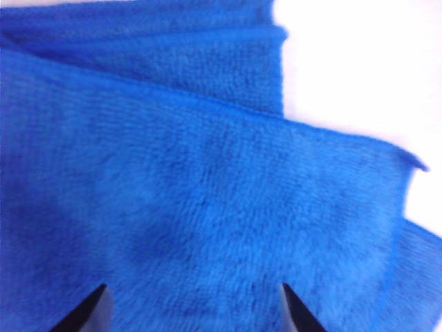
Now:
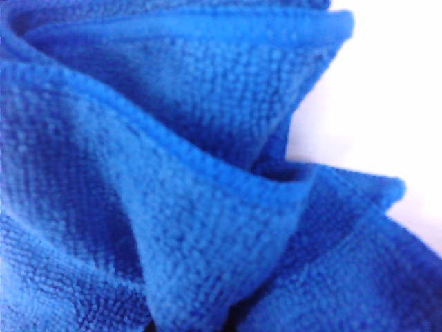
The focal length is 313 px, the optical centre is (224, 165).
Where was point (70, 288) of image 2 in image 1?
out of view
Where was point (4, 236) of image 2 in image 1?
out of view
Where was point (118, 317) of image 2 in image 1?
out of view
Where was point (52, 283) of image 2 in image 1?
out of view
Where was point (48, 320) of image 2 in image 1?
out of view
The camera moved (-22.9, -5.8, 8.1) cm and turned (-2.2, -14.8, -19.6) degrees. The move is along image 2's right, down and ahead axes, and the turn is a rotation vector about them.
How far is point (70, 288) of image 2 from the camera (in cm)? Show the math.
Match in image 1: out of view, so can't triangulate
Depth by eye ≈ 9.0 cm
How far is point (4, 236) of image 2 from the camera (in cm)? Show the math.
Match in image 1: out of view, so can't triangulate
Depth by eye ≈ 8.3 cm
